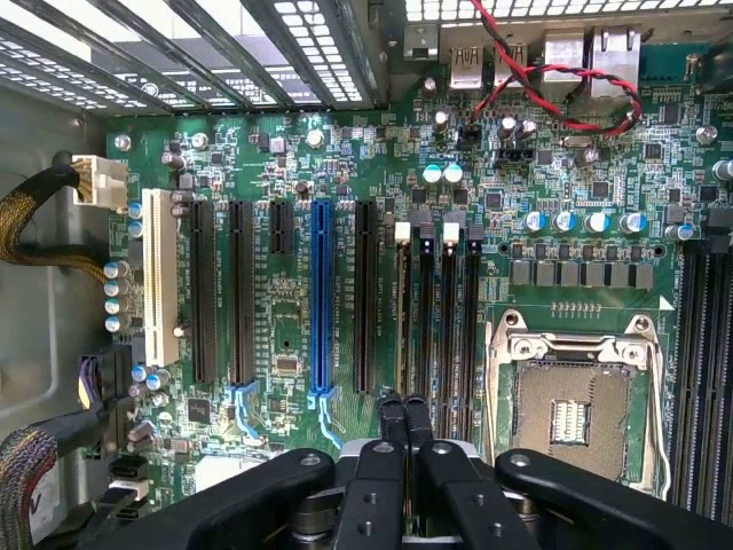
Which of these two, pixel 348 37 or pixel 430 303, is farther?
pixel 430 303

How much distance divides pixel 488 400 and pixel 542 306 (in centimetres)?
5.0

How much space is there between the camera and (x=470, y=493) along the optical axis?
86 millimetres

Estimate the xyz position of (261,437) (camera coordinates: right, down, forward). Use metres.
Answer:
(-0.053, 0.080, 0.230)

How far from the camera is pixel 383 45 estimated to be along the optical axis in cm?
17.8

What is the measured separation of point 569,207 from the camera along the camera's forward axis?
201 mm

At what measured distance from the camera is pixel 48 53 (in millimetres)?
152

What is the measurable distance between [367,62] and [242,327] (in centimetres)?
13.0

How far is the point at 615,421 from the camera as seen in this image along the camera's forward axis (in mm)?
204

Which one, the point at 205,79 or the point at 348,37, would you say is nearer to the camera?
the point at 348,37

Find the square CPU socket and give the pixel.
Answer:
(572, 403)

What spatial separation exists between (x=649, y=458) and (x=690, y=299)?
0.075m

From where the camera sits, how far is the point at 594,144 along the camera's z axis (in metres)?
0.197

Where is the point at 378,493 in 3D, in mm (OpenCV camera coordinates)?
(2, 41, 86)

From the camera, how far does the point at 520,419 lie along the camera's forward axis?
0.688 ft

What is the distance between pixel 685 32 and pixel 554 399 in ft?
0.518

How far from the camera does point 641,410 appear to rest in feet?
0.666

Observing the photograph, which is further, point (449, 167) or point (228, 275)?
point (228, 275)
